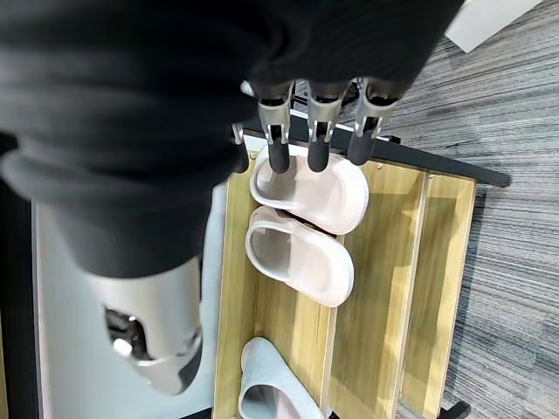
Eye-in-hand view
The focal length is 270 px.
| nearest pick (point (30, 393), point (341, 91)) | Point (341, 91) |
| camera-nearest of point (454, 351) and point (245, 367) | Point (245, 367) |
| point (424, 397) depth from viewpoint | 568 millimetres |
